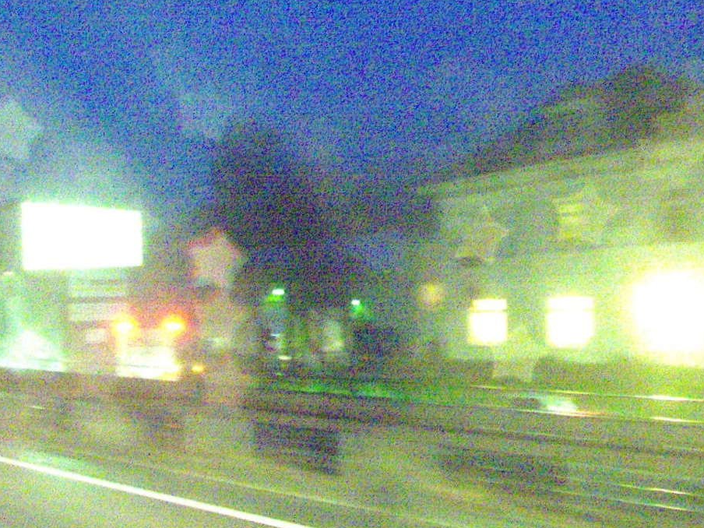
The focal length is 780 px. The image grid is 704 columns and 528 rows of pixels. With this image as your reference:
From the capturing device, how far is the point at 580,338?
3388 centimetres

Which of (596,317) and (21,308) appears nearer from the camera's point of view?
(596,317)

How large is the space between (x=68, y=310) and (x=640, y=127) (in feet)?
123

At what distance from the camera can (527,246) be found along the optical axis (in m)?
35.6

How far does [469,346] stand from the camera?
37905mm

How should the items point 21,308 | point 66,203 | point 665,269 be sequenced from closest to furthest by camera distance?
1. point 665,269
2. point 21,308
3. point 66,203

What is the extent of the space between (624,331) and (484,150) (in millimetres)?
11097

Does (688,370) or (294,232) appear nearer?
(688,370)

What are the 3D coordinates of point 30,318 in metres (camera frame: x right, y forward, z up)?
(-23.91, 55.43, -3.87)

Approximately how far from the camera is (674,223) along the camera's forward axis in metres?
36.9

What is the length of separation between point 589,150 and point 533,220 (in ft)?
12.3

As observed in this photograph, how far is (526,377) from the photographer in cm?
3145

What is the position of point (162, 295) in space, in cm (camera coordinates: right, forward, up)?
(-1436, 5738, -230)

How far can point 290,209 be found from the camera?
48.0m

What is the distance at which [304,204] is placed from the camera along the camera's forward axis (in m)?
47.8

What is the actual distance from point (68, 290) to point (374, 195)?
73.3 feet

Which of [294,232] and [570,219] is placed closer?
[570,219]

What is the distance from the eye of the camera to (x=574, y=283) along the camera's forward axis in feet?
111

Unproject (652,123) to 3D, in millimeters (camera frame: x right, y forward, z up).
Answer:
(11708, 32569, 5335)

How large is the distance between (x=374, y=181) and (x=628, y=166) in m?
24.4

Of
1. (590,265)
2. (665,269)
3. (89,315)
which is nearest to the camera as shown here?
(665,269)

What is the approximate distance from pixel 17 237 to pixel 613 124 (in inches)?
1710

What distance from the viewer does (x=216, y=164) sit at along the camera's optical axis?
165 ft
